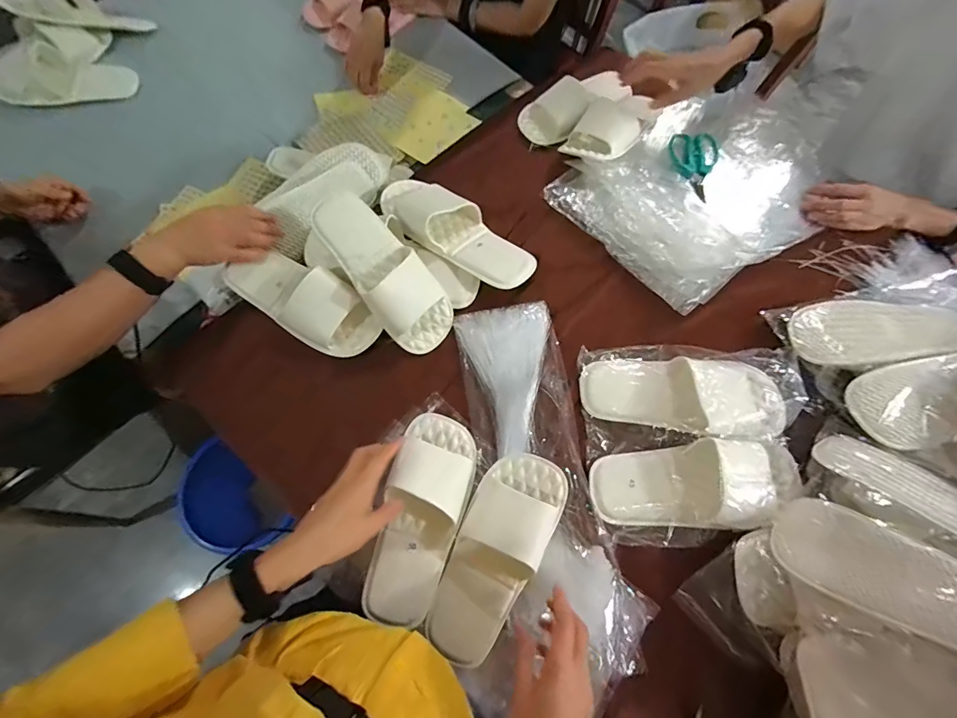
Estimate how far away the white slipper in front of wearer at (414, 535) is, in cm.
50.9
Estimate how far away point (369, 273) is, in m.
0.56
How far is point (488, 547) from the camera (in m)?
0.46
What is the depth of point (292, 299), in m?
0.57
